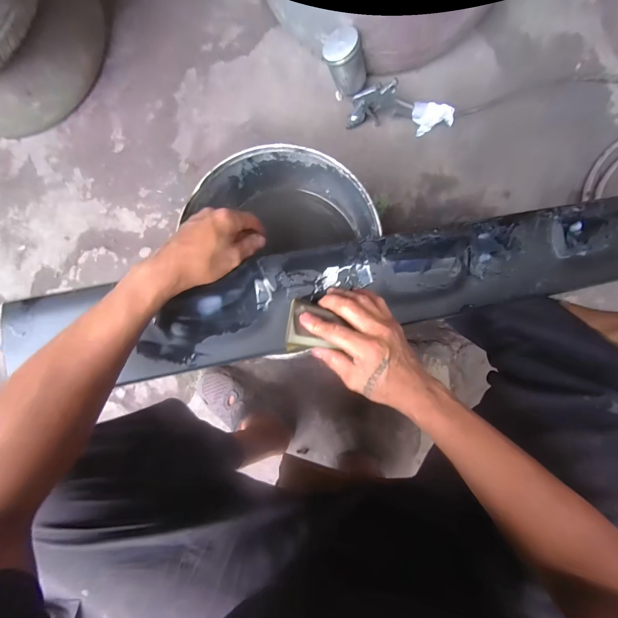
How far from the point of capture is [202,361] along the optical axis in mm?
369

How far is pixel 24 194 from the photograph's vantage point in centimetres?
78.0

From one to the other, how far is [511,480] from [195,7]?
1184 millimetres

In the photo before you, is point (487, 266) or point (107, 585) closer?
point (107, 585)

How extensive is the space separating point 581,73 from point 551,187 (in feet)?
0.938

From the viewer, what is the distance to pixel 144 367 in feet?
1.166

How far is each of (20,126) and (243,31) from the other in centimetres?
61.6

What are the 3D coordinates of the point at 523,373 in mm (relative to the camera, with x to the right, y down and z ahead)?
(266, 81, 359)

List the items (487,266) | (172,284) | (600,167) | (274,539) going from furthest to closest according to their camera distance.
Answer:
(600,167) → (487,266) → (274,539) → (172,284)

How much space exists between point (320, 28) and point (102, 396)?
2.748 ft

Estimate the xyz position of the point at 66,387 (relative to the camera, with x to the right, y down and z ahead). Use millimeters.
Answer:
(-198, 64, 237)

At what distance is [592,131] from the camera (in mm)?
743

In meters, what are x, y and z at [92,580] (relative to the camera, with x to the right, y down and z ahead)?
(-0.221, 0.277, 0.295)

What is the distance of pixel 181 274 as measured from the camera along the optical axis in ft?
0.952

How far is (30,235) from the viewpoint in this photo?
0.799m

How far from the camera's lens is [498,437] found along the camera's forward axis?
0.306 meters

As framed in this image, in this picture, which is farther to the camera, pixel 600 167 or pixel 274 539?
pixel 600 167

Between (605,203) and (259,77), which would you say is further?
(259,77)

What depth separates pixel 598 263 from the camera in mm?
440

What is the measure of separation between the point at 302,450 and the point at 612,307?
2.792ft

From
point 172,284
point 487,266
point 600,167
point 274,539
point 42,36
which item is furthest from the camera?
point 600,167

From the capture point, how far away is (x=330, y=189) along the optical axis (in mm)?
499

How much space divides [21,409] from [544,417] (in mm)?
494
